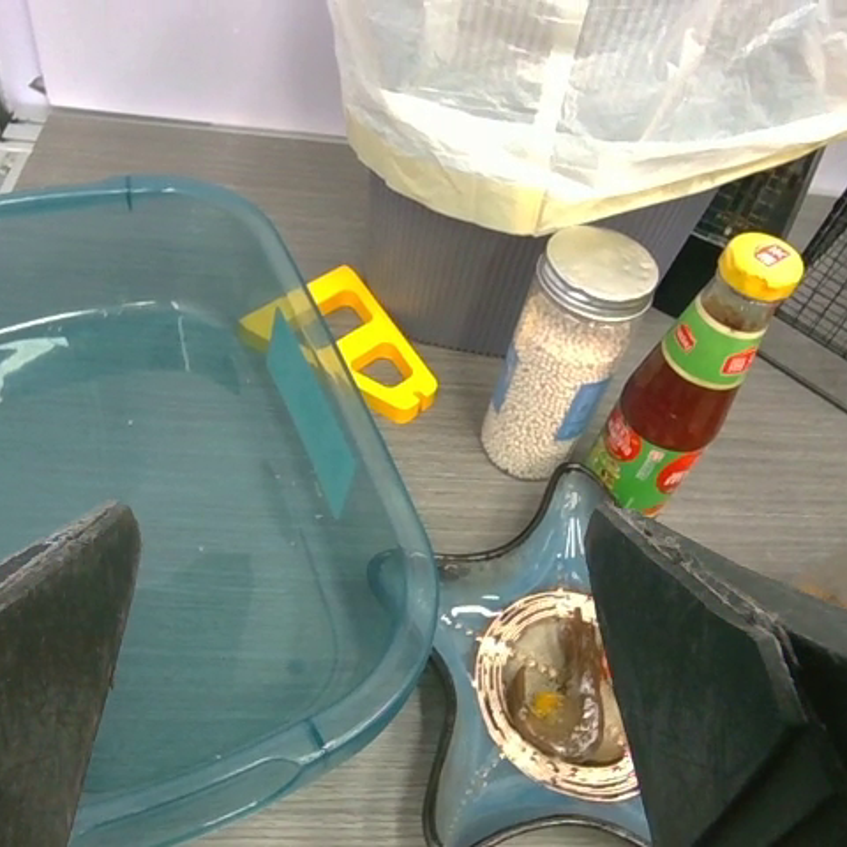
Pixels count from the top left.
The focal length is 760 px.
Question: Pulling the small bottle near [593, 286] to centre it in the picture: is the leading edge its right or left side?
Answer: left

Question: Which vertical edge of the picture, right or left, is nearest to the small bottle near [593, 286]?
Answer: right

